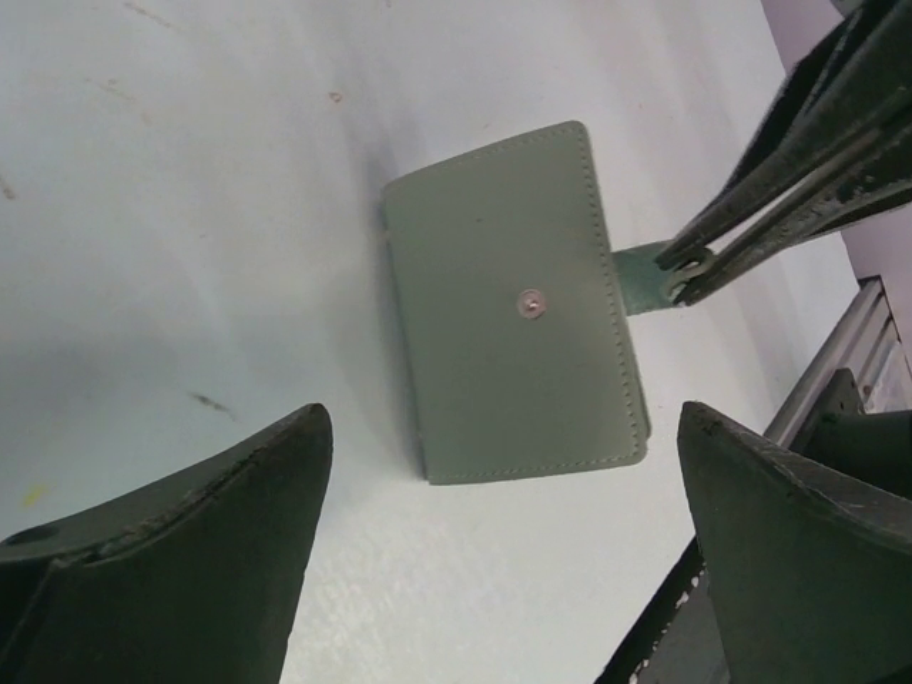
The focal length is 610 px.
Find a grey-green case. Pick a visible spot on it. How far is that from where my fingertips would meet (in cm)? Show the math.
Where the fingertips would meet: pixel (504, 417), depth ~ 14.9 cm
Grey-green case: pixel (530, 405), depth ~ 18.6 cm
Ahead = object depth - fingertip depth = 18.6 - 14.9 = 3.7 cm
Right of the fingertips ~ 0.8 cm
Down from the fingertips ~ 0.1 cm
Distance = sqrt(ahead**2 + right**2 + down**2) = sqrt(3.7**2 + 0.8**2 + 0.1**2) = 3.8 cm
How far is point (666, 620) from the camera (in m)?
0.29
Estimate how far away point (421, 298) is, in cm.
20.3
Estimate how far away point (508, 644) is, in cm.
22.1
